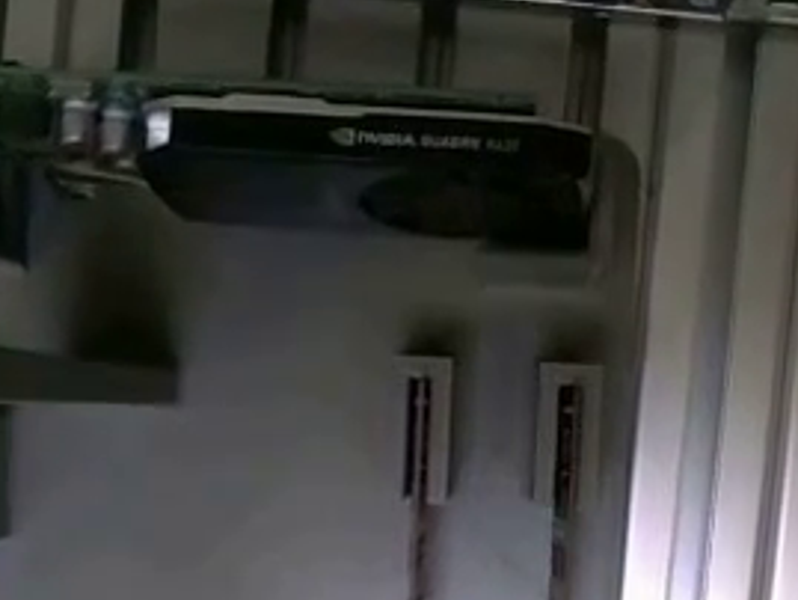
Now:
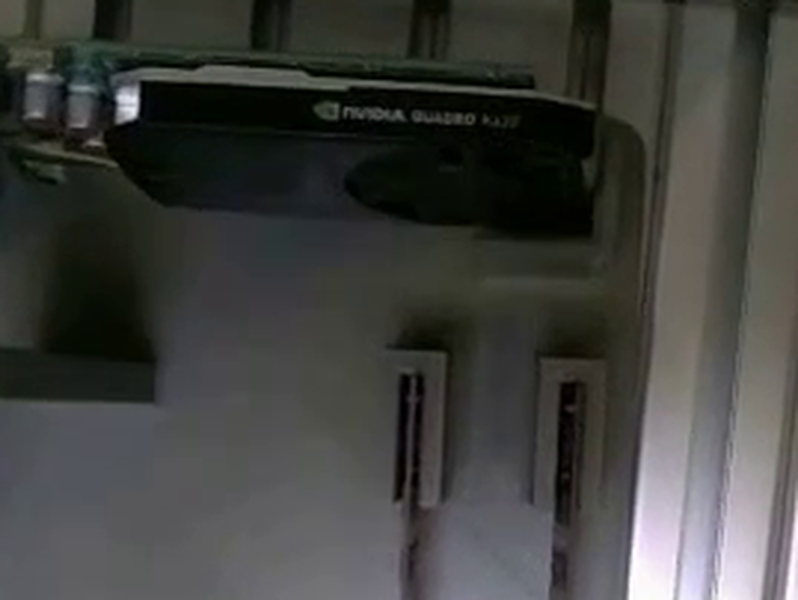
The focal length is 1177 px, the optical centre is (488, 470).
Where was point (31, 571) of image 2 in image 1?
[60, 564]
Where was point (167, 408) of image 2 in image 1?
[189, 409]
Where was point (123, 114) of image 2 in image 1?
[154, 138]
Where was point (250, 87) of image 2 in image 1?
[273, 114]
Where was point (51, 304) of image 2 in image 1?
[80, 312]
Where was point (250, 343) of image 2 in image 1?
[267, 348]
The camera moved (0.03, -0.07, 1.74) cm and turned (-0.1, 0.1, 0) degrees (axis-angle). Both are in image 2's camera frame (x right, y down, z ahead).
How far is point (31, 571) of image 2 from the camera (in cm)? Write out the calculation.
In image 1: (60, 564)
Lens distortion: small
Corrected for the turn = (60, 564) rotated by (0.1, -0.1, 0) degrees = (58, 562)
Shift in x = 58 - 31 = 27 px
Pixels from centre = 58 - 488 = -430 px
Depth = (focal length * move right - pixels from centre * move ahead) / shift = (1177 * 0.03 - (-430) * 1.74) / 27 = (35.31 - (-748.2)) / 27 = 783.51 / 27 = 29.0 cm
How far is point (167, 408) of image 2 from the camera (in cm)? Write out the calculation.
In image 1: (189, 409)
Lens distortion: small
Corrected for the turn = (189, 409) rotated by (0.1, -0.1, 0) degrees = (187, 407)
Shift in x = 187 - 167 = 20 px
Pixels from centre = 187 - 488 = -301 px
Depth = (focal length * move right - pixels from centre * move ahead) / shift = (1177 * 0.03 - (-301) * 1.74) / 20 = (35.31 - (-523.74)) / 20 = 559.05 / 20 = 28.0 cm
